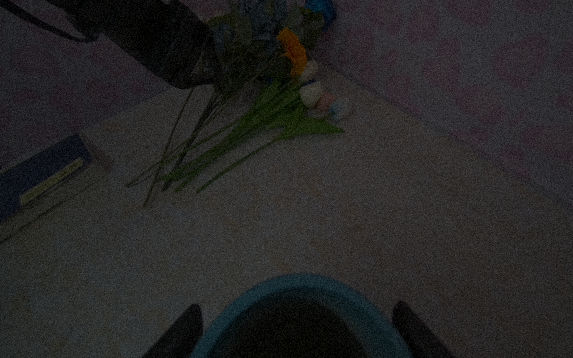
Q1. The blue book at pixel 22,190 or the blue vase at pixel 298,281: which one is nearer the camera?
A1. The blue vase.

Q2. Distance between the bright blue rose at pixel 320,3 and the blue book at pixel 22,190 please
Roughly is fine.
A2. 58 cm.

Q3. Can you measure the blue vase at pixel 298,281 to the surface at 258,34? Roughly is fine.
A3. 46 cm.

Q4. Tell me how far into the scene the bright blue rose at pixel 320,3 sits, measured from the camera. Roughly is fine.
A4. 46 cm.

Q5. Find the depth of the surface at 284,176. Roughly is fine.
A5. 38 cm.

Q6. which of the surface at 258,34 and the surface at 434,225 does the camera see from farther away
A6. The surface at 258,34.

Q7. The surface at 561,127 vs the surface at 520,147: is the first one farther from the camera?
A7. No.

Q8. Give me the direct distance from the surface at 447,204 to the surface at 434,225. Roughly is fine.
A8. 4 cm.

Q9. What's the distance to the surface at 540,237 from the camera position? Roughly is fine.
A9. 30 cm.

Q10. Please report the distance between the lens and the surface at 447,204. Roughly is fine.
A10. 33 cm.

